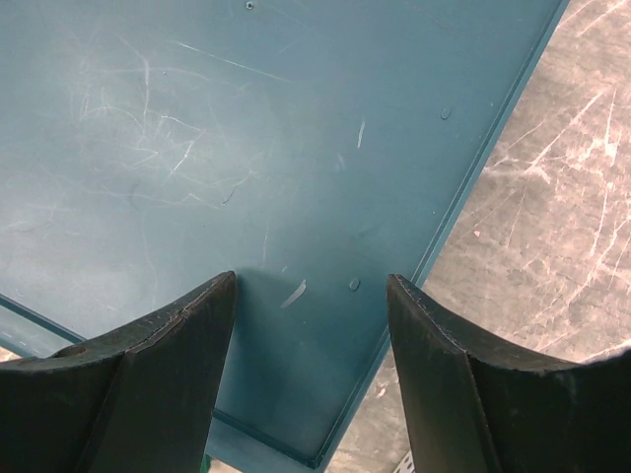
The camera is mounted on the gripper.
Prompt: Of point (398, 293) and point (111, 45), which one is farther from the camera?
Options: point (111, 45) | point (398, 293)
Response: point (111, 45)

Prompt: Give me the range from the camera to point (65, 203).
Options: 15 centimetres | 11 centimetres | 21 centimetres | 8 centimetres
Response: 15 centimetres

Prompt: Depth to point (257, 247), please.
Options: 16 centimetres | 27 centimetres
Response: 16 centimetres

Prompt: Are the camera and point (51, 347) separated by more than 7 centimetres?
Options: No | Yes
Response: Yes

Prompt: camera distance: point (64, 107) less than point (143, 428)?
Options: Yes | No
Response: No

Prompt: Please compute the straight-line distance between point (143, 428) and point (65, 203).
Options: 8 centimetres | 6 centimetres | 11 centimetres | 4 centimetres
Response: 11 centimetres

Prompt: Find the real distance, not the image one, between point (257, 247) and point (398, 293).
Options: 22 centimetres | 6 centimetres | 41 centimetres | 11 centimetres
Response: 6 centimetres

